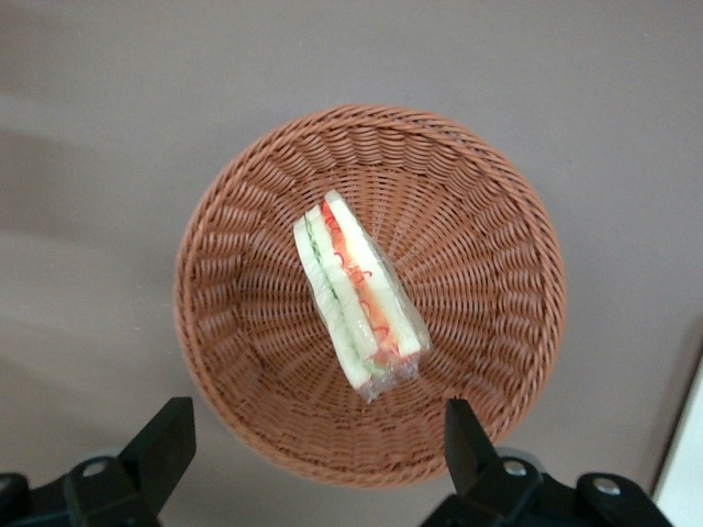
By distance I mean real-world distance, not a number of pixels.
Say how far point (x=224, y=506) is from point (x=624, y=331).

402 millimetres

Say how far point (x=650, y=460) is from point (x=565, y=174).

273 millimetres

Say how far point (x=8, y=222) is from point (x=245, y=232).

216 millimetres

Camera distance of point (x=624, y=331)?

372 millimetres

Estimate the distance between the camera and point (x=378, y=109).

299 millimetres

